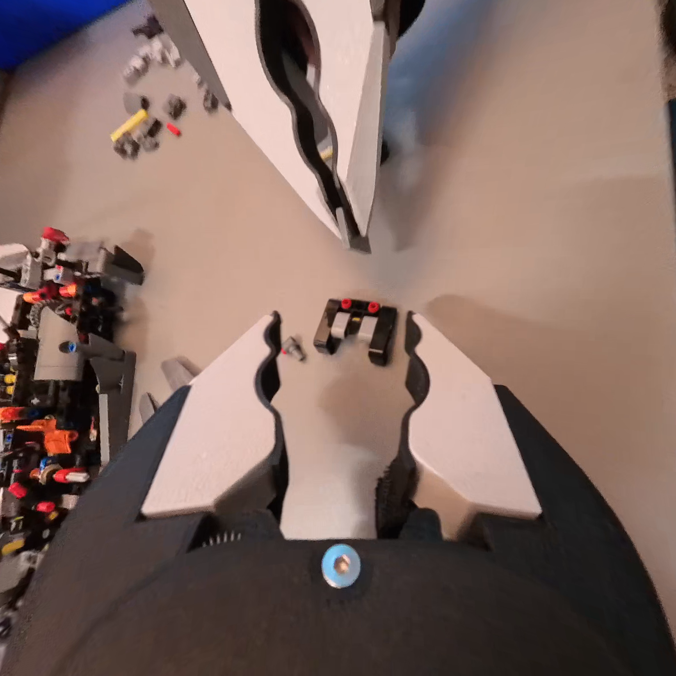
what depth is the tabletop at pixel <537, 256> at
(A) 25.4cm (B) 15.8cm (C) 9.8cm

(B)

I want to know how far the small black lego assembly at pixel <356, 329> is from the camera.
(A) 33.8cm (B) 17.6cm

(B)

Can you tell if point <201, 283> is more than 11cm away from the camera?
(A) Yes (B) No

(A)

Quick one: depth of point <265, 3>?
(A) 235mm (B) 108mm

(B)

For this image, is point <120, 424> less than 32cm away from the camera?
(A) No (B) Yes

(B)

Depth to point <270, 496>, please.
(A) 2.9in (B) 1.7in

(A)

